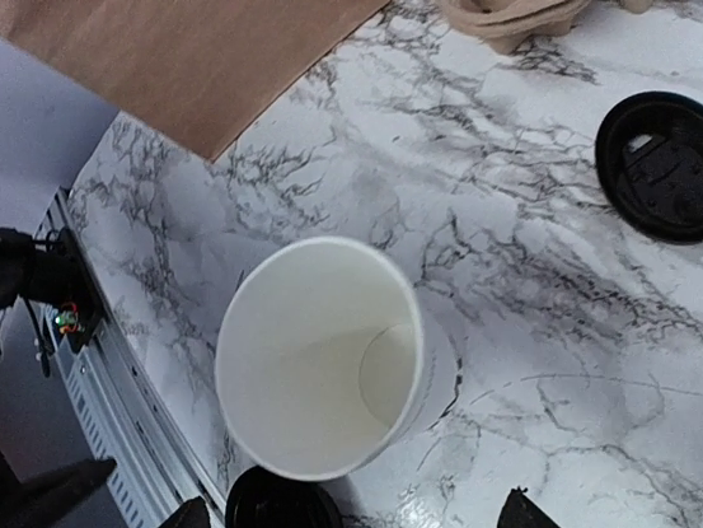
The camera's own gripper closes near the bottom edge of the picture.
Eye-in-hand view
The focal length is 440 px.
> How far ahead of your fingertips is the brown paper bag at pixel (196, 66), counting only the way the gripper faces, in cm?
28.6 cm
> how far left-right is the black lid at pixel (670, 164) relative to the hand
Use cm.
Right 17.8 cm
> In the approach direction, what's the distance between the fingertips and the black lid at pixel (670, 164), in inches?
5.6 in
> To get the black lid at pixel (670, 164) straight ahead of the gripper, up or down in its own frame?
Up
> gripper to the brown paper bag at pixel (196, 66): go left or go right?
Left
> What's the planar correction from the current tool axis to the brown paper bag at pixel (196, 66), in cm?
Left 12.1 cm, up 12.4 cm
